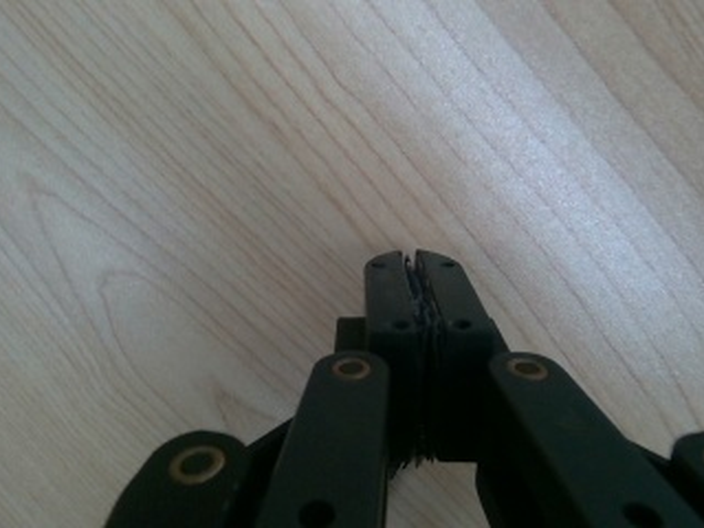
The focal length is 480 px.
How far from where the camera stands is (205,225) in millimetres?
120

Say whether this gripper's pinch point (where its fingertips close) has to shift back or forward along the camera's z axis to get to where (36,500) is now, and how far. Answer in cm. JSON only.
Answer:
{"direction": "forward", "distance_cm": 2.3}

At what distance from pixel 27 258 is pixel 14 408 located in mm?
42

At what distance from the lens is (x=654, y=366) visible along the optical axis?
113 millimetres

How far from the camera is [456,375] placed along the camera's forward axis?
0.08 metres

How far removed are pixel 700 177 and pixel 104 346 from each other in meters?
0.15

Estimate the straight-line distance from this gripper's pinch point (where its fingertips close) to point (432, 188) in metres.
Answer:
0.03

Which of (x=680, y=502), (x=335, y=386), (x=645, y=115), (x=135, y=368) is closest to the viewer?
(x=680, y=502)

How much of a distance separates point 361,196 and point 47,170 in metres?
0.08

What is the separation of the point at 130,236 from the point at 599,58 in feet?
0.39

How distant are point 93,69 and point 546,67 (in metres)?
0.11

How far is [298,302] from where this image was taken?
4.73 inches

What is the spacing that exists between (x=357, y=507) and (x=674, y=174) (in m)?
0.10

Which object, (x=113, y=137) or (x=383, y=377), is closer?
(x=383, y=377)

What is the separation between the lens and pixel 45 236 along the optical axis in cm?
12.5

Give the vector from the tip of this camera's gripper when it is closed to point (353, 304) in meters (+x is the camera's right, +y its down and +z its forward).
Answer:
(-0.012, 0.004, 0.007)

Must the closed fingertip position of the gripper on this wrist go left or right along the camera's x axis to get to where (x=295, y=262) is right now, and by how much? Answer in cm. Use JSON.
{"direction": "left", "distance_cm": 2.7}

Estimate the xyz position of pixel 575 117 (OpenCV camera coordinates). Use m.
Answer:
(0.051, -0.034, 0.108)

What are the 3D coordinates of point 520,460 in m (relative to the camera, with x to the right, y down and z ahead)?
(0.021, 0.025, 0.060)

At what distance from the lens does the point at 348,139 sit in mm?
114

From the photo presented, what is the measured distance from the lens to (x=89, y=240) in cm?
12.4

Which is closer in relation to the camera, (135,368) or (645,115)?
(645,115)

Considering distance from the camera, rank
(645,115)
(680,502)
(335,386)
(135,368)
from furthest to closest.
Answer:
1. (135,368)
2. (645,115)
3. (335,386)
4. (680,502)

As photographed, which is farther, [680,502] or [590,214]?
[590,214]

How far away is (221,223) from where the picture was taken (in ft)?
0.39

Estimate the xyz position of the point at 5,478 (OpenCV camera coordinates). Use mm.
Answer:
(-96, 60, 135)

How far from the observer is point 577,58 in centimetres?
10.6
